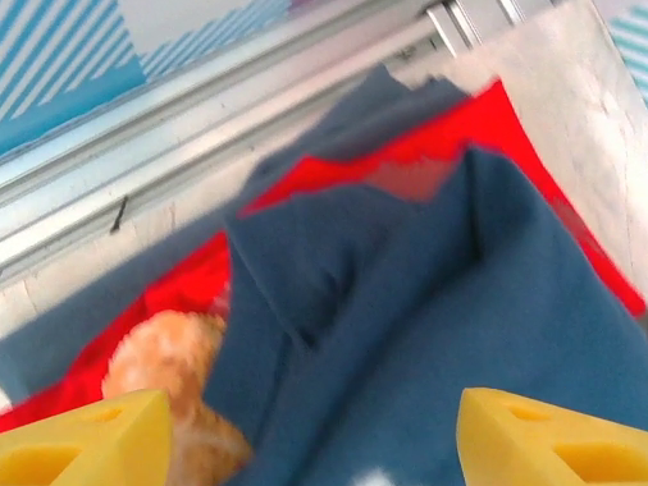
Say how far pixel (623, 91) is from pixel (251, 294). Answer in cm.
About 22.7 cm.

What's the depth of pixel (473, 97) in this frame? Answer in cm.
Depth: 20.0 cm.

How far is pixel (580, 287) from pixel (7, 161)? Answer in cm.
It's about 24.5 cm.

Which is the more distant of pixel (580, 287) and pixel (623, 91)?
It's pixel (623, 91).

